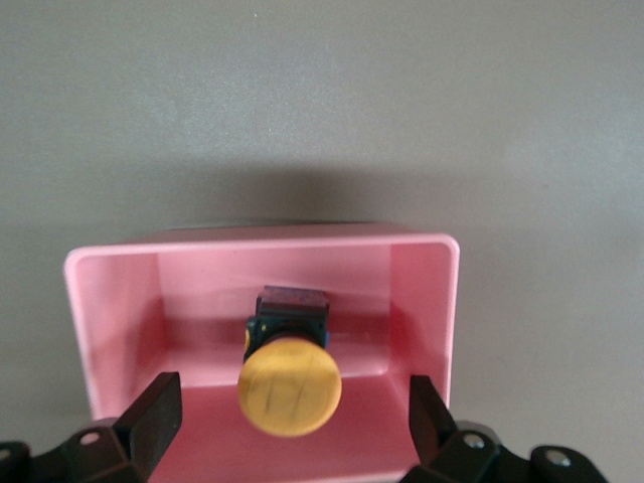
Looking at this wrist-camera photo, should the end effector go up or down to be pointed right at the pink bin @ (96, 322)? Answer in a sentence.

To point right at the pink bin @ (96, 322), the image-frame shift for the gripper is up.

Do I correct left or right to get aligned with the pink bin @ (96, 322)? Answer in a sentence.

With respect to the fingers, the pink bin @ (96, 322) is located on the left.

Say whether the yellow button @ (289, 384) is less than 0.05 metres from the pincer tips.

Yes

